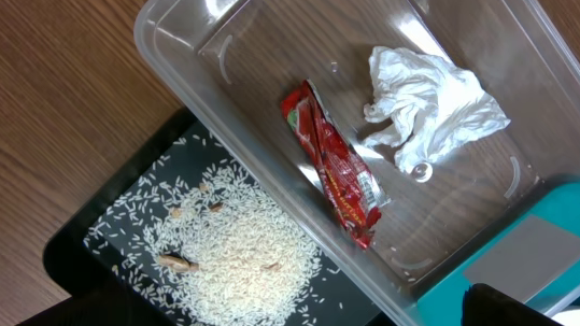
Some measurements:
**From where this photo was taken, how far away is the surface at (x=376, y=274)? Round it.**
roughly 27 cm

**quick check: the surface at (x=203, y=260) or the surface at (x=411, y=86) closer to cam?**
the surface at (x=411, y=86)

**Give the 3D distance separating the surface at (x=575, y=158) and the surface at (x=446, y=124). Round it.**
roughly 13 cm

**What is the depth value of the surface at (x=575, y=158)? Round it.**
roughly 30 cm

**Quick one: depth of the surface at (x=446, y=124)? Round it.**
roughly 27 cm

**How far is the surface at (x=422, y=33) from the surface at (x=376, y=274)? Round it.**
roughly 20 cm

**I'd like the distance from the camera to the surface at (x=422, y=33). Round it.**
roughly 30 cm

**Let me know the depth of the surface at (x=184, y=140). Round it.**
roughly 30 cm

